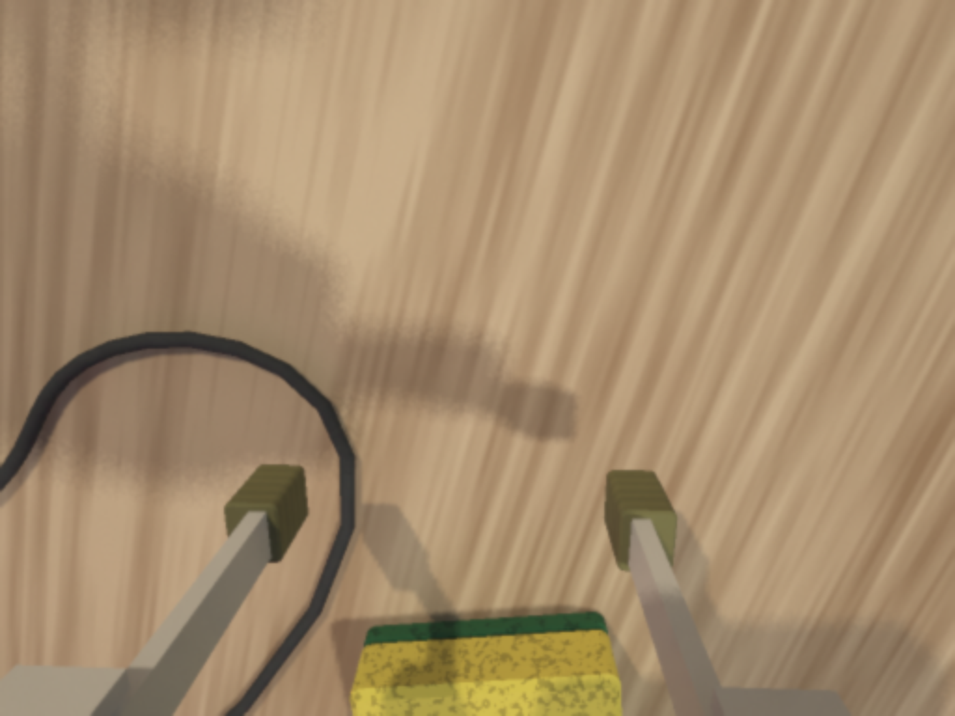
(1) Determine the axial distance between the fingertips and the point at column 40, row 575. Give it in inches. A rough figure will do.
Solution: Approx. 1 in
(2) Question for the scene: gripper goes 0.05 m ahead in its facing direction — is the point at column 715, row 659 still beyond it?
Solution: No
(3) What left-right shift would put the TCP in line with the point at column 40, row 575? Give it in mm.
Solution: Left by 118 mm
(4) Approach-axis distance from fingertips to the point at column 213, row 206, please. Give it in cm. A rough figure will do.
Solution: Approx. 3 cm
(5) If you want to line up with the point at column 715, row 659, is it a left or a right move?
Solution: Right
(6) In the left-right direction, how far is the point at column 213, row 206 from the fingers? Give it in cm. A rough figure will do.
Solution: Left by 6 cm
